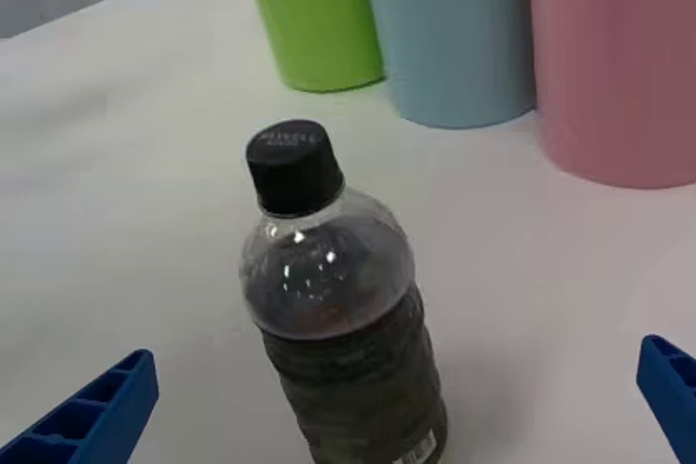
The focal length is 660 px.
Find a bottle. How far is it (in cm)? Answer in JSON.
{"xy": [334, 292], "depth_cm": 23.5}
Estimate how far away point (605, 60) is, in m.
0.416
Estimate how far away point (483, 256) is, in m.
0.431
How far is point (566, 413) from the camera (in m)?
0.328
